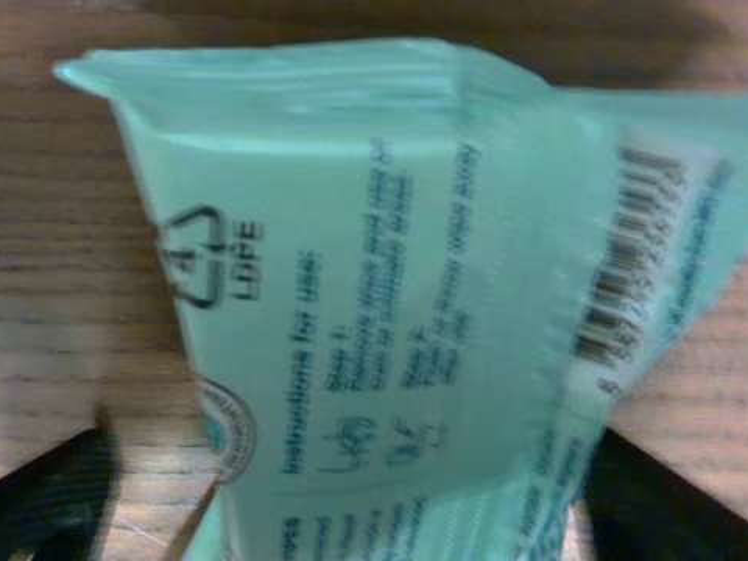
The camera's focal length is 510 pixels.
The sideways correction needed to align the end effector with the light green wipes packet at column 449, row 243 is 13 mm right.
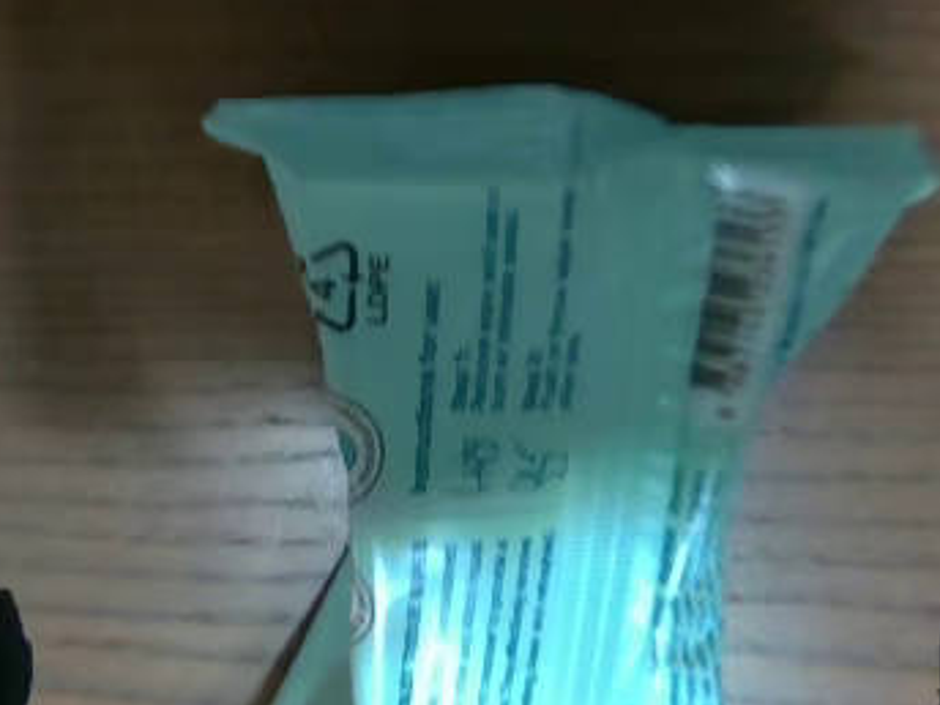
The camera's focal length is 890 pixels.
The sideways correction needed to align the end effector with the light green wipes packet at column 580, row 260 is 16 mm right.
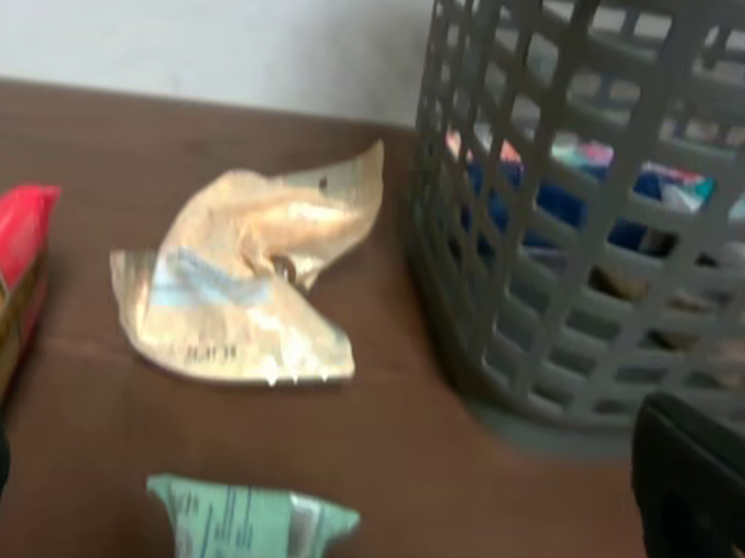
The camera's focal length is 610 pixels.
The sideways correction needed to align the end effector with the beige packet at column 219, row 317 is 35 mm left.
